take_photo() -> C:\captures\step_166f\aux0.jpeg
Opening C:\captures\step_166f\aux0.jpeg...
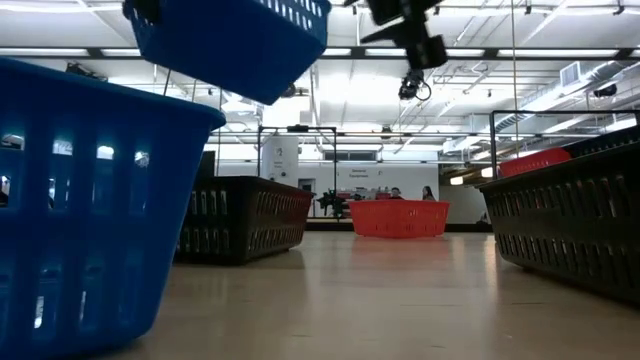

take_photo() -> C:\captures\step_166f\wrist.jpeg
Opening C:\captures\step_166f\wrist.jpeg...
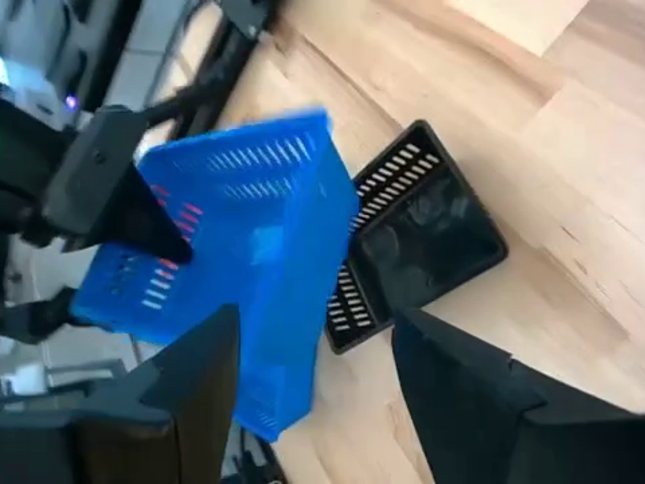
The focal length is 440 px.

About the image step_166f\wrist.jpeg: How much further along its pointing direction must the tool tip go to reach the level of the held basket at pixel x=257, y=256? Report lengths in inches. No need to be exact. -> About 7 inches, forward only.
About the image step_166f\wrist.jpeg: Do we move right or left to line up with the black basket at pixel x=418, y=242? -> Right, I think.
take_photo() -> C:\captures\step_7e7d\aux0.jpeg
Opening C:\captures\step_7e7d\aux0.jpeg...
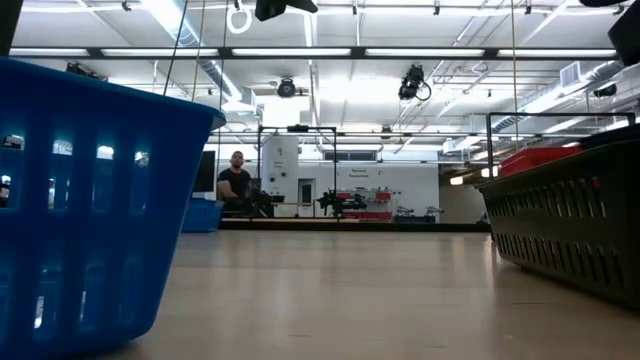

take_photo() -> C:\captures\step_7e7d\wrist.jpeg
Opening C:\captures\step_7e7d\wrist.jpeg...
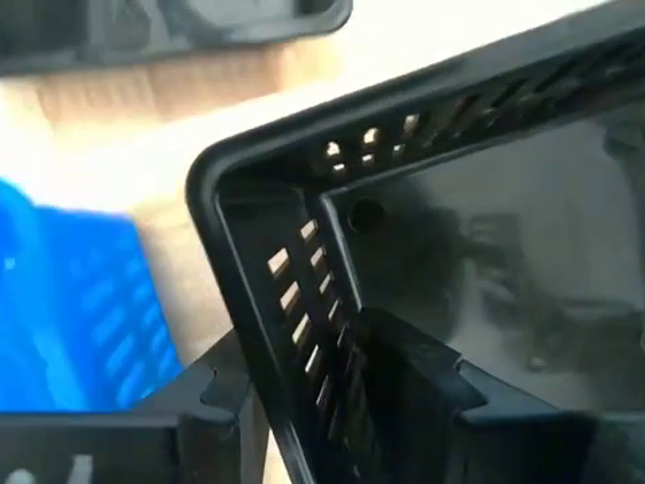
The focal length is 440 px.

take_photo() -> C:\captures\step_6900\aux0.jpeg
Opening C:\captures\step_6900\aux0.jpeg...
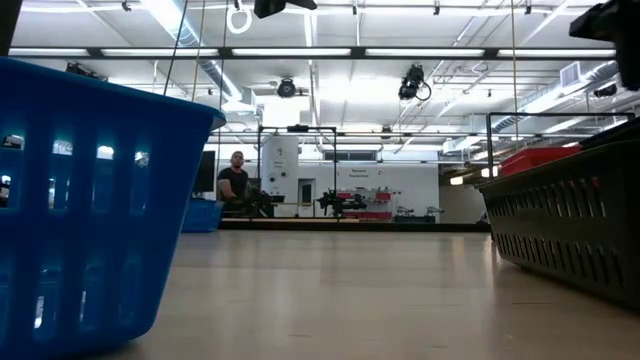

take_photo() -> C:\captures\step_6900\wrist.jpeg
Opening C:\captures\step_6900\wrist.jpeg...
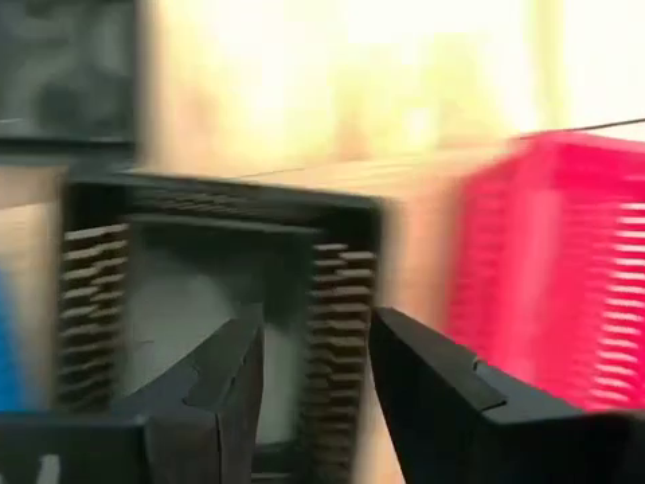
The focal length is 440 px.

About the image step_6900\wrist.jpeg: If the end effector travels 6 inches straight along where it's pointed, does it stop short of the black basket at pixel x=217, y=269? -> no
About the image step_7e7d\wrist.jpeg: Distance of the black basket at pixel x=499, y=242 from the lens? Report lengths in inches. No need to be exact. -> The camera is 5 inches from the black basket at pixel x=499, y=242.
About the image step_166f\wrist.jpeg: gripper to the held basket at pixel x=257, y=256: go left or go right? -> Left, that's it.
